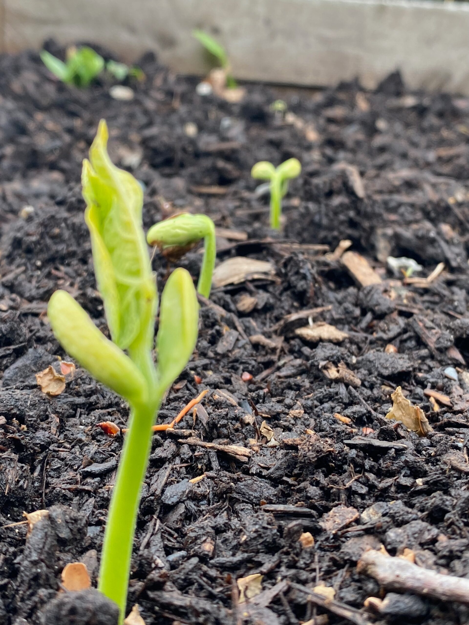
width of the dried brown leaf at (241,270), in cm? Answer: 0.8
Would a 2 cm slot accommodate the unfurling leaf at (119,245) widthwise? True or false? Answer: true
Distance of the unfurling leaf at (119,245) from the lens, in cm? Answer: 15.8
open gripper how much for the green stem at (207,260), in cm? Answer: 0.4
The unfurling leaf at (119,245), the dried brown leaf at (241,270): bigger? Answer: unfurling leaf
